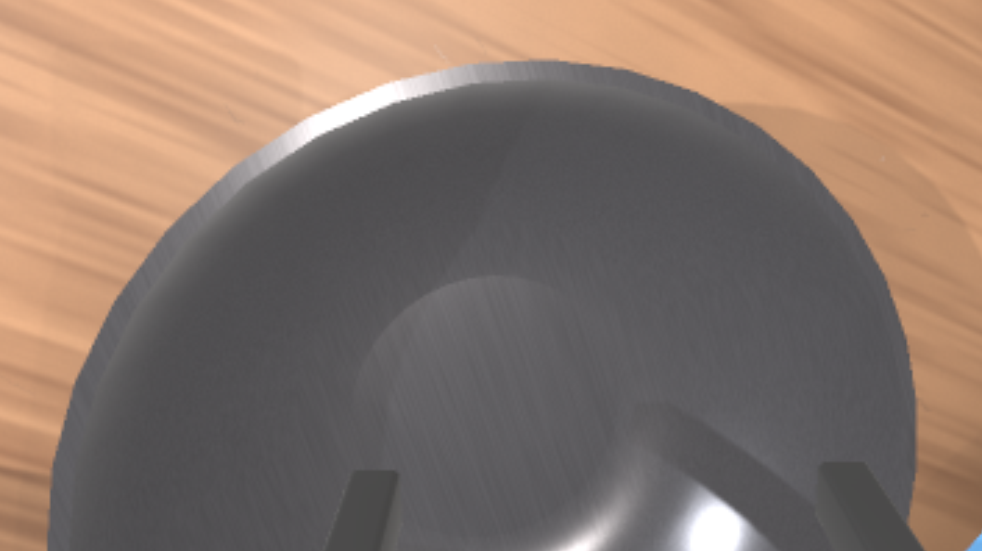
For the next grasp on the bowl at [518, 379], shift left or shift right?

Left

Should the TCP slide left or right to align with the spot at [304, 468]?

Left

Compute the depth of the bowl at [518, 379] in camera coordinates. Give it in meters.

About 0.182 meters

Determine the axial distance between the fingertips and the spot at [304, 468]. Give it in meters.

About 0.044 meters

